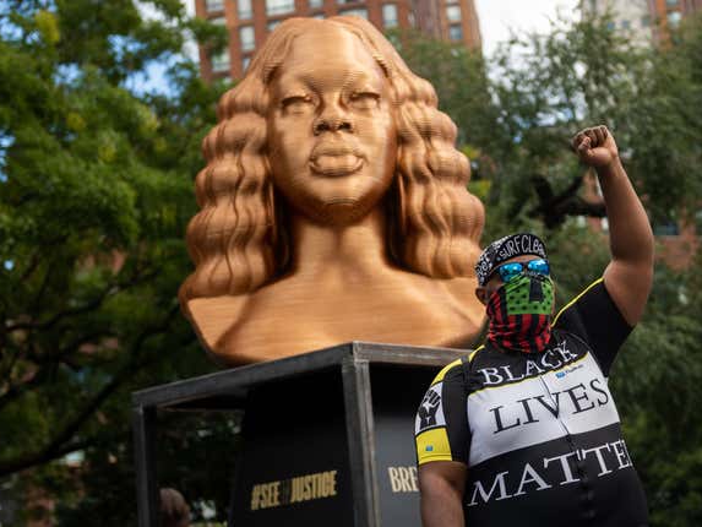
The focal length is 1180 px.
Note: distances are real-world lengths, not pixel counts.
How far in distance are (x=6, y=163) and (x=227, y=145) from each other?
411cm

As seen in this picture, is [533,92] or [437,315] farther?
[533,92]

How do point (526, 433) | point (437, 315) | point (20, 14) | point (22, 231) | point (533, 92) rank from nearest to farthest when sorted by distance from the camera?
1. point (526, 433)
2. point (437, 315)
3. point (22, 231)
4. point (20, 14)
5. point (533, 92)

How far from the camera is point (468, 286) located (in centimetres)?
617

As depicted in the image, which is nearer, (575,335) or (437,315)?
(575,335)

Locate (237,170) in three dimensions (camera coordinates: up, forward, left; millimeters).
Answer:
(498, 6352, 613)

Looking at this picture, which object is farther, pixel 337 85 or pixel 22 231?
pixel 22 231

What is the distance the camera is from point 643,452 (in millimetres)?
20173

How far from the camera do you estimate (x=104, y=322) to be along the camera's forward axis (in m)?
14.0

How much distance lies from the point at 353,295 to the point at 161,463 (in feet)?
38.5

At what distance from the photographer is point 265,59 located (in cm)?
654

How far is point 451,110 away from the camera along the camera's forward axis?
17.6 metres

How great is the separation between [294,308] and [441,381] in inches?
124

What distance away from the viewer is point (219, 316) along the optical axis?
20.0 ft

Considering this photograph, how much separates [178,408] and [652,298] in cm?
1057

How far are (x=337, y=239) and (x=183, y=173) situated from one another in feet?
21.6

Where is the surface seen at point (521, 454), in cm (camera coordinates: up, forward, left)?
(-45, 277, -40)

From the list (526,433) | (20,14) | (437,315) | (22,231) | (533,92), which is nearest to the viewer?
(526,433)

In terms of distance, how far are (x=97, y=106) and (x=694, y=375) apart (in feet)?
28.7

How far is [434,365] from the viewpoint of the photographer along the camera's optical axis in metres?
5.52

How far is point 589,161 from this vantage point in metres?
3.02

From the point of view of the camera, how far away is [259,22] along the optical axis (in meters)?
55.6

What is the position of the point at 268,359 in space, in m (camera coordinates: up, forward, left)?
(-0.47, 5.80, 0.40)
